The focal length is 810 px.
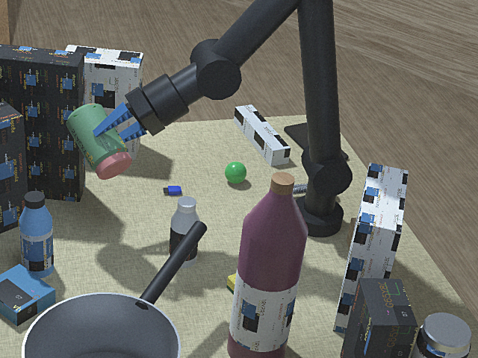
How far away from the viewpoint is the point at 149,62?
384.5 centimetres

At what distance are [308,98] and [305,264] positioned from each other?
287mm

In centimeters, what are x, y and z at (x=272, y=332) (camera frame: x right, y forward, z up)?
(4.8, 113.2, -21.5)

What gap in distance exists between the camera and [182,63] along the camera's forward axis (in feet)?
12.689

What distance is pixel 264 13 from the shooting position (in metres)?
1.213

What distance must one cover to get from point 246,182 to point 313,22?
17.26 inches

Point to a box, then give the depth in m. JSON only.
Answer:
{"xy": [373, 234], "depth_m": 1.141}

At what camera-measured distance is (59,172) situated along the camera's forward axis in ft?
4.688

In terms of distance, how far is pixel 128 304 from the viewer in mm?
1117

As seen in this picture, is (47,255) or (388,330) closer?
(388,330)

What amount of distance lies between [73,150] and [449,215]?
6.472ft

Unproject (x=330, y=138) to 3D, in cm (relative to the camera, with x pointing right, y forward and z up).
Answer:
(15.3, 134.8, 6.8)

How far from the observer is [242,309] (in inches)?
44.22

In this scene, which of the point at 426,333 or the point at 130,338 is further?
the point at 130,338

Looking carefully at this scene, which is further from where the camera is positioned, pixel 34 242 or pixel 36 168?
pixel 36 168

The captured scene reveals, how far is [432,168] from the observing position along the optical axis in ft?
10.863

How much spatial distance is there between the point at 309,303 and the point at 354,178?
15.50 inches

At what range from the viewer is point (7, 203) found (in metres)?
1.347
